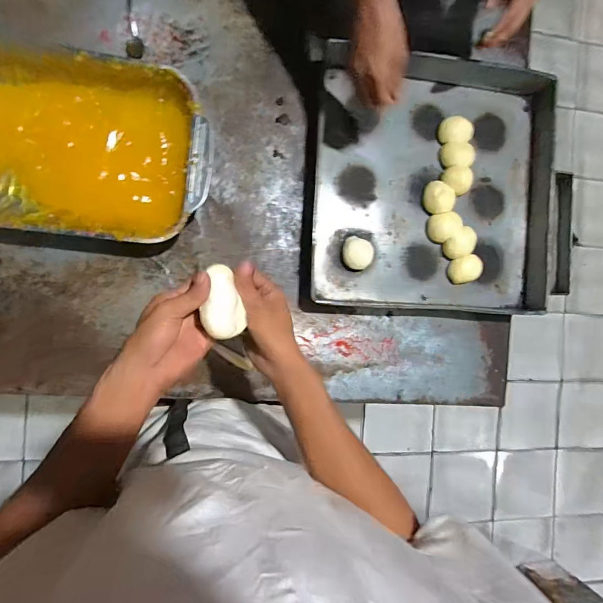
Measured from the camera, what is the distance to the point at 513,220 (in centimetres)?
72.9

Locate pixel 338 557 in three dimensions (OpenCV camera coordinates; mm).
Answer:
(23, 162, 237)

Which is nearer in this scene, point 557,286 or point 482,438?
point 557,286

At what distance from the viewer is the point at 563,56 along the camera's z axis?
61.78 inches

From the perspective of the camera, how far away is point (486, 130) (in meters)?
0.736

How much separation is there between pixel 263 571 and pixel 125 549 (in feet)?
0.299

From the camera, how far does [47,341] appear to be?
600mm

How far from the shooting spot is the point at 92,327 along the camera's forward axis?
1.981ft

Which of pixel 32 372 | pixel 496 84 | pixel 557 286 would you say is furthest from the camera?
pixel 557 286

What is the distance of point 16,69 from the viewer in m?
0.592

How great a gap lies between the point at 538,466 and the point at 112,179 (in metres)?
1.864

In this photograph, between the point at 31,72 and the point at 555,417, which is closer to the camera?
the point at 31,72

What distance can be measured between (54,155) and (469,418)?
1.623 m

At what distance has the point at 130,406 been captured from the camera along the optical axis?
35.6 centimetres

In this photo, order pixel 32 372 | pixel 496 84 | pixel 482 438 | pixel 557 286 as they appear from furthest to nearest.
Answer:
1. pixel 482 438
2. pixel 557 286
3. pixel 496 84
4. pixel 32 372

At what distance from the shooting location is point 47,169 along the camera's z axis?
557 millimetres

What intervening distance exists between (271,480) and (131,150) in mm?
524

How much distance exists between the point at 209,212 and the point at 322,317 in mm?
269

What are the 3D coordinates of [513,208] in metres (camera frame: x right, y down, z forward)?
(0.415, -0.181, 0.730)

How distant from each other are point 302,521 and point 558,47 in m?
2.092

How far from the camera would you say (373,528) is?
30.5cm

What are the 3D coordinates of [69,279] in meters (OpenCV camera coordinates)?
(-0.374, -0.035, 0.601)

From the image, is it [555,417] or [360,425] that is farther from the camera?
[555,417]
